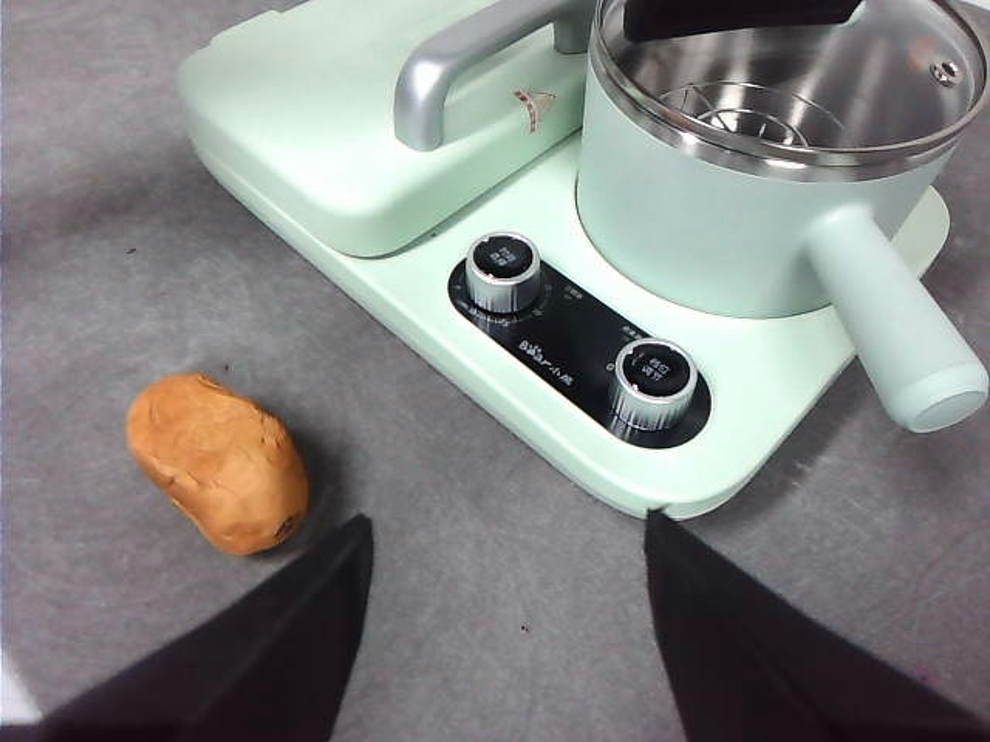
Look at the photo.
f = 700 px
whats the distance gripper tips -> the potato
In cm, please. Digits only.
19.7
